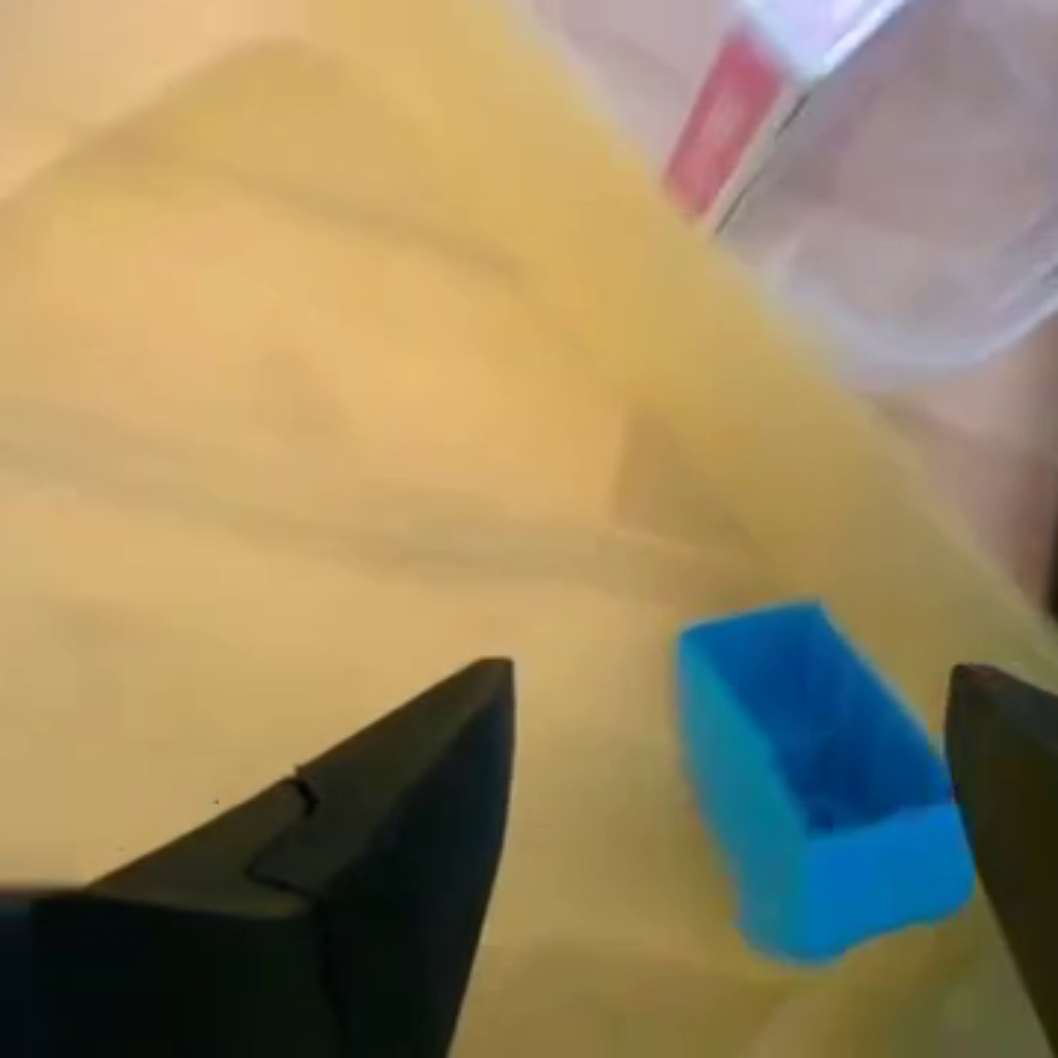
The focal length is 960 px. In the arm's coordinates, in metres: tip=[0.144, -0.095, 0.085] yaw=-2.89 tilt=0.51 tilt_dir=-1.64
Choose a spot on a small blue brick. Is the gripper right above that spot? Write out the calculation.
Small blue brick: pixel (820, 784)
Where the gripper would land: (611, 679)
Error right in the image ≈ 0.033 m
Error up in the image ≈ -0.018 m
Image right, in the arm's axes = (cos(yaw), sin(yaw)) = (cos(-2.89), sin(-2.89)) = (-0.969, -0.249)
Image up, in the arm's axes = (-sin(yaw), cos(yaw)) = (0.249, -0.969)
Move = error right · image right + error up · image up = 0.033 · (-0.969, -0.249) + (-0.018) · (0.249, -0.969) = (-0.036, 0.009) m
Goal = tip + move = (0.144, -0.095) + (-0.036, 0.009) = (0.108, -0.086) m
Distance to move = √((-0.036)² + 0.009²) = 0.037 m
Lined up (within 0.02 m)? 0.037 ≥ 0.02, so no
